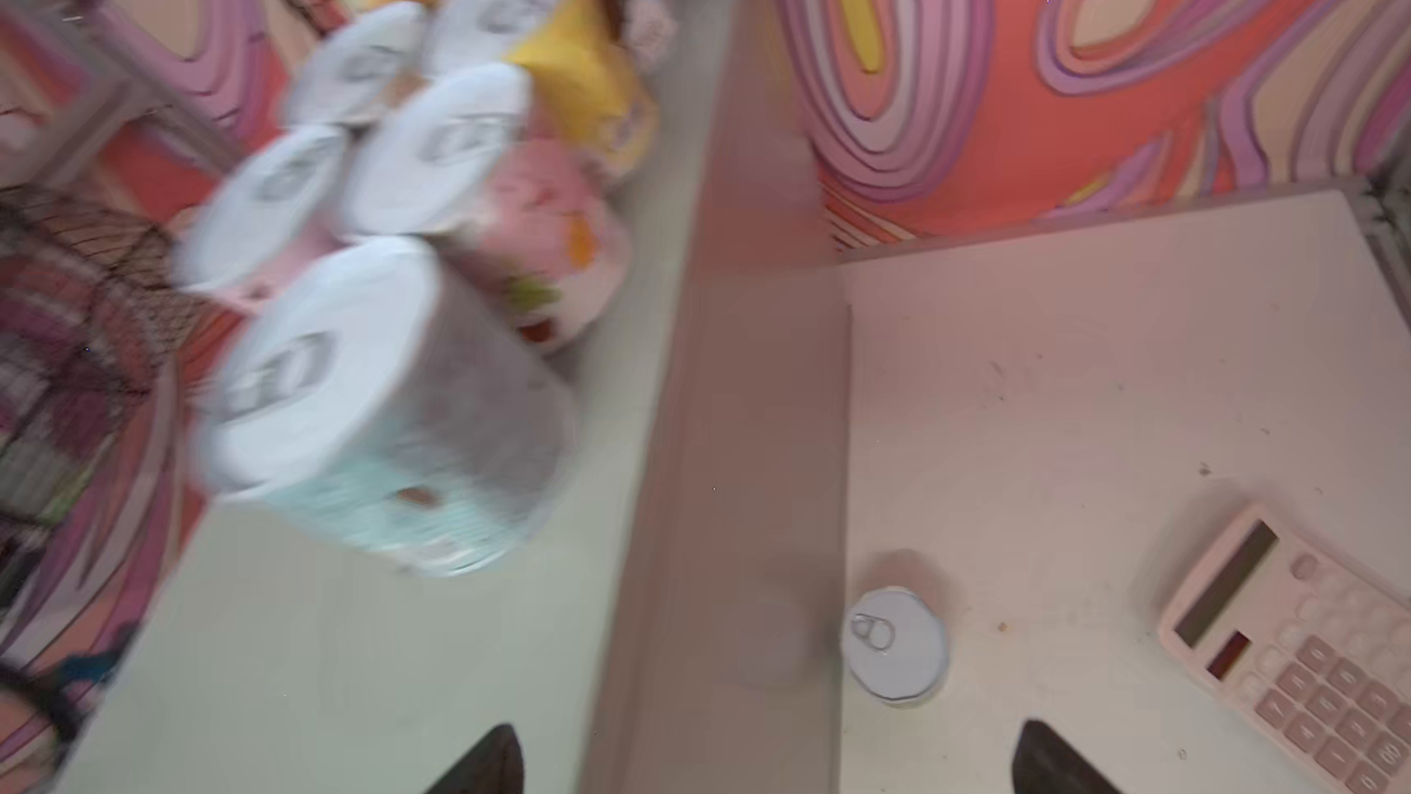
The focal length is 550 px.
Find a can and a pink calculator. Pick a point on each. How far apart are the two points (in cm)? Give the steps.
Can: at (387, 420), depth ≈ 12.8 cm
Pink calculator: at (1327, 660), depth ≈ 35.0 cm
Difference across the image ≈ 46.5 cm
Depth difference = 35.0 - 12.8 = 22.2 cm
Straight-line distance = √(difference across the image² + depth difference²) = √(46.5² + 22.2²) = 51.5 cm
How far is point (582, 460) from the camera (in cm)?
18.0
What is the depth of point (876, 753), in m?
0.425
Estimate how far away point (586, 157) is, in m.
0.227
